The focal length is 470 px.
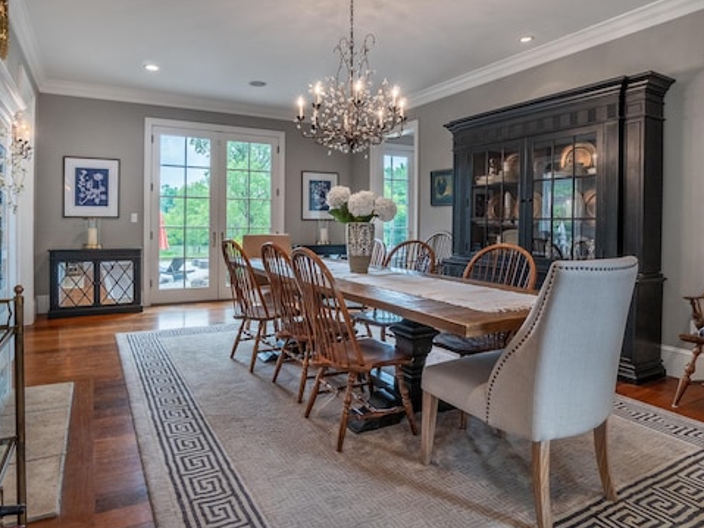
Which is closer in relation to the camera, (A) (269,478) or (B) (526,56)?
(A) (269,478)

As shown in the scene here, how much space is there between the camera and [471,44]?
4096mm

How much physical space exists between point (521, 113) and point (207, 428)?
3328 mm

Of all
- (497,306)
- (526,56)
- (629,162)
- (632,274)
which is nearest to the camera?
(632,274)

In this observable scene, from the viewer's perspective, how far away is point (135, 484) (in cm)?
188

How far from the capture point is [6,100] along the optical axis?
2924 millimetres

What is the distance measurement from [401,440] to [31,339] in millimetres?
3584

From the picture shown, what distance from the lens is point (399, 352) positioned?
2434 millimetres

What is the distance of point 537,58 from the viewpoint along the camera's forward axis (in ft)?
14.0

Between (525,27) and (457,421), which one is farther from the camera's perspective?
(525,27)

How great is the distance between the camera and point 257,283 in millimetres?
3162

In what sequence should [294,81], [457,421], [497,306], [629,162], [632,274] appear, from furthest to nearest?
[294,81] > [629,162] > [457,421] > [497,306] > [632,274]

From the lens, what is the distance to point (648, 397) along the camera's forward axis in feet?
9.94

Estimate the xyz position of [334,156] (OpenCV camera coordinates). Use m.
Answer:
(-0.27, -1.58, 6.90)

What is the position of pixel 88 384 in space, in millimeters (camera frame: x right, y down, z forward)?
(-1703, 778, 2982)

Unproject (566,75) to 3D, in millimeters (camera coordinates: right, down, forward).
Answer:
(1810, -1598, 4095)

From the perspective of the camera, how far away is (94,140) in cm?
536

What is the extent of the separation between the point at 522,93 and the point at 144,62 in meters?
3.63

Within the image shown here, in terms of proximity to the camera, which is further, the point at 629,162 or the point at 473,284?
the point at 629,162

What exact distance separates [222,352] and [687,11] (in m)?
4.12

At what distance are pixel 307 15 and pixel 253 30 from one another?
54 cm

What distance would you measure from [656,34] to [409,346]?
298 centimetres

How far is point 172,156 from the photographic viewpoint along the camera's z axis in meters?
5.82
